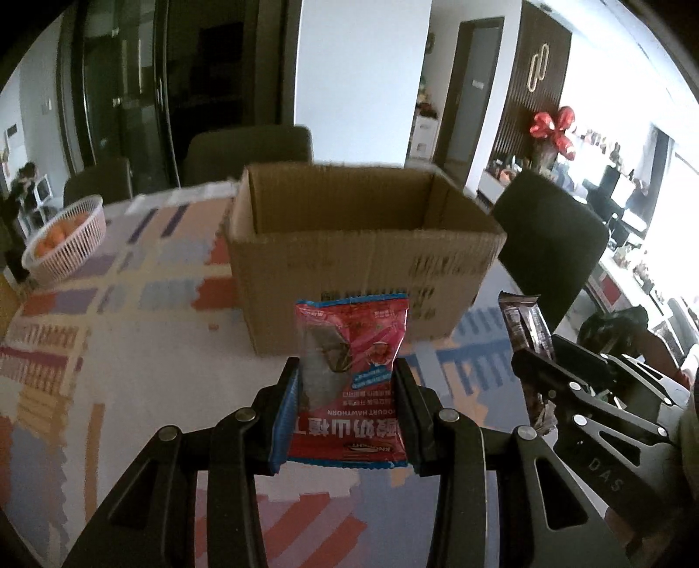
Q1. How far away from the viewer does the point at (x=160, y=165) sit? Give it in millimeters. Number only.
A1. 1195

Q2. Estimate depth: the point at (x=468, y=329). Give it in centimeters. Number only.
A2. 32.6

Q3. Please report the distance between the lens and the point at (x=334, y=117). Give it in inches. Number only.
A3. 43.5

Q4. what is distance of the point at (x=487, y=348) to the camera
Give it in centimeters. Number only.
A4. 30.5

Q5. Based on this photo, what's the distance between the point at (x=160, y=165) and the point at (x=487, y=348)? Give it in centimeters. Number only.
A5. 180.5

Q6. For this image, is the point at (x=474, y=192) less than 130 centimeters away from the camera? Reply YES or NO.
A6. NO

